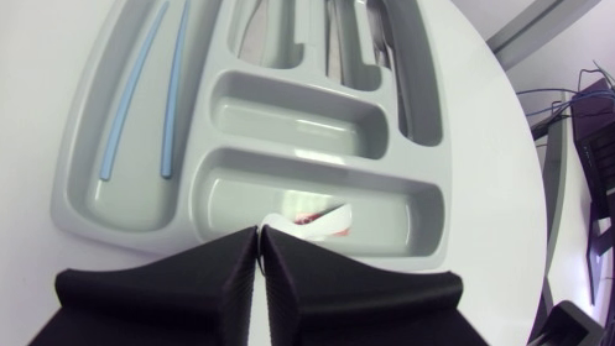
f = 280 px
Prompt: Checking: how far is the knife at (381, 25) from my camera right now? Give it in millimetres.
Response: 291

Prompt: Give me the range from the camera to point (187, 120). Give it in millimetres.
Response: 187

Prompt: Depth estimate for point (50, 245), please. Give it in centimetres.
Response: 13.2

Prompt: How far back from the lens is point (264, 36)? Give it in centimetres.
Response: 23.2

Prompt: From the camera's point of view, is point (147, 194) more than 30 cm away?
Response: No

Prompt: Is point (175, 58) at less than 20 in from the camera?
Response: Yes

